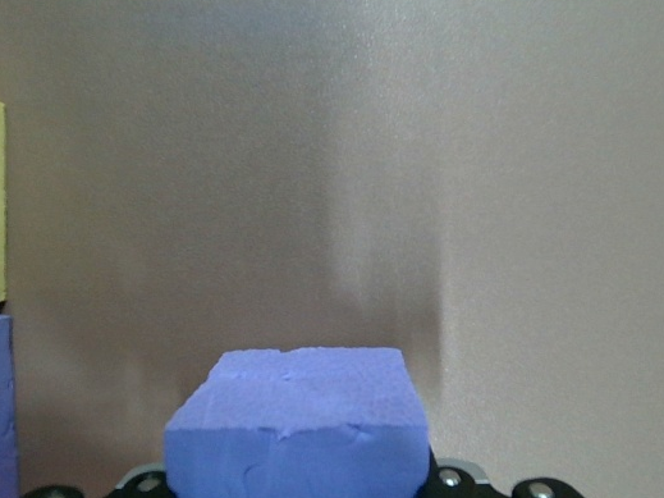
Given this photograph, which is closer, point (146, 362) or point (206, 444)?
point (206, 444)

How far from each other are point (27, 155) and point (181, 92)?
0.06 meters

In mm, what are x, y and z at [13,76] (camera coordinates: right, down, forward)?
(-105, -57, 164)

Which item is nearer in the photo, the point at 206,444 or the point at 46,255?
the point at 206,444

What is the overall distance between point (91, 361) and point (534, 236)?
15.9cm

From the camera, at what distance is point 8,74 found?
16.4 cm

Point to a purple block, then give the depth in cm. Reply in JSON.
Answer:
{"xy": [297, 453], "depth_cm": 10.7}

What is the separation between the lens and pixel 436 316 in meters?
0.17

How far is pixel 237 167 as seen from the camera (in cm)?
16.9

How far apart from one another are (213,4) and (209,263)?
0.09 metres

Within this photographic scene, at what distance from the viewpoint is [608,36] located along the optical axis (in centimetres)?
17.4

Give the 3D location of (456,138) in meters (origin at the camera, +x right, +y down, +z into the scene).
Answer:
(0.044, -0.039, 0.172)

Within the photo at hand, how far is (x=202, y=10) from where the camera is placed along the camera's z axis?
6.57 inches

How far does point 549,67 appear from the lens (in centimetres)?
17.3

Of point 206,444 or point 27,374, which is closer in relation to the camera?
point 206,444

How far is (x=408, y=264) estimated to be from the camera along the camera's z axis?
0.566 ft

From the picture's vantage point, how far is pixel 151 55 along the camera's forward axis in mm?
166

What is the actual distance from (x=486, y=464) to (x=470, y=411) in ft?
0.07
